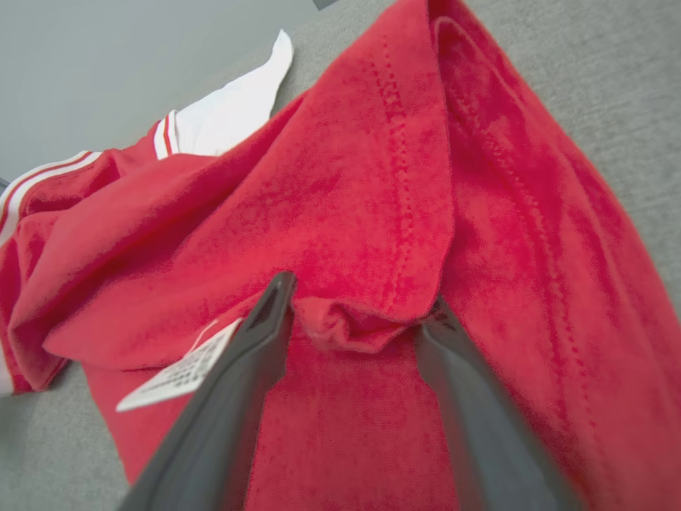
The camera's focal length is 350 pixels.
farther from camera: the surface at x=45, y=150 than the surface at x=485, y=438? Yes
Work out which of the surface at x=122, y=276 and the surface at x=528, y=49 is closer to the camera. The surface at x=528, y=49
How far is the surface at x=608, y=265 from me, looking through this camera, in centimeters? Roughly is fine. Around 8 centimetres
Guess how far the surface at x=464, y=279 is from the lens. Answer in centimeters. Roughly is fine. Around 10 centimetres
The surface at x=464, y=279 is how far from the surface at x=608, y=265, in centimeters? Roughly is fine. Around 3 centimetres
